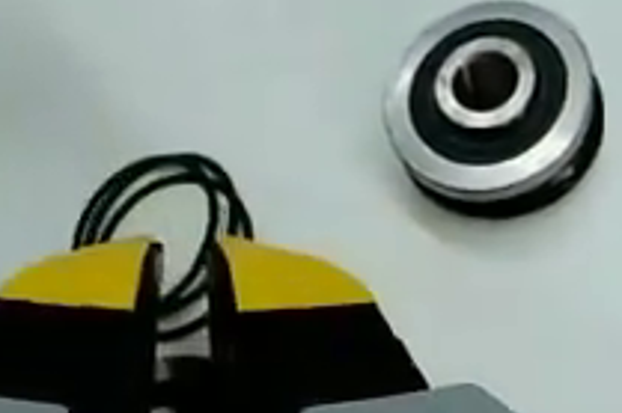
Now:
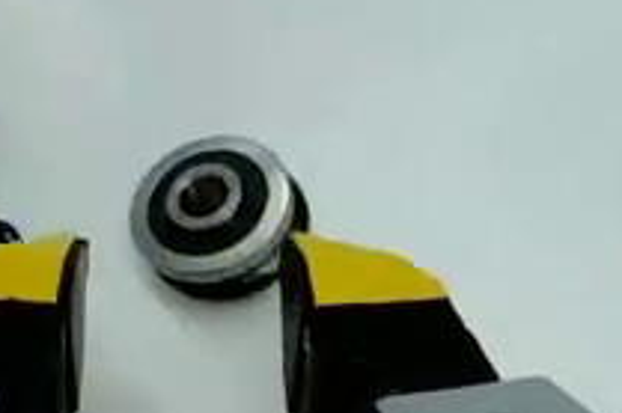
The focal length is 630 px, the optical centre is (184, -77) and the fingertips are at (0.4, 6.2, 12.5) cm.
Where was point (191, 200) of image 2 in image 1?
[467, 89]
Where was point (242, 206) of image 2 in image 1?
[537, 94]
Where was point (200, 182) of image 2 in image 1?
[478, 63]
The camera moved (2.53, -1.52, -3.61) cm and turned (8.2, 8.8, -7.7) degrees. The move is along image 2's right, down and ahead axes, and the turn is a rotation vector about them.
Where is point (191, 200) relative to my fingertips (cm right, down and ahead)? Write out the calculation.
Same point in image 1: (467, 89)
Lens distortion: too large to triangulate
Depth ≈ 14.8 cm
Right of the camera ≈ 0.2 cm
Down from the camera ≈ 7.0 cm
From the fingertips = (right, down, depth) - fingertips = (0.2, 7.0, 14.8) - (0.4, 6.2, 12.5) = (-0.2, 0.8, 2.3) cm
Between the fingers? no
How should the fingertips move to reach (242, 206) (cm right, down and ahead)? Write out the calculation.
Same point in image 1: (537, 94)
Lens distortion: too large to triangulate
Depth ≈ 14.0 cm
Right of the camera ≈ 1.4 cm
Down from the camera ≈ 6.8 cm
From the fingertips = (right, down, depth) - fingertips = (1.4, 6.8, 14.0) - (0.4, 6.2, 12.5) = (1.0, 0.6, 1.5) cm
Between the fingers? maybe
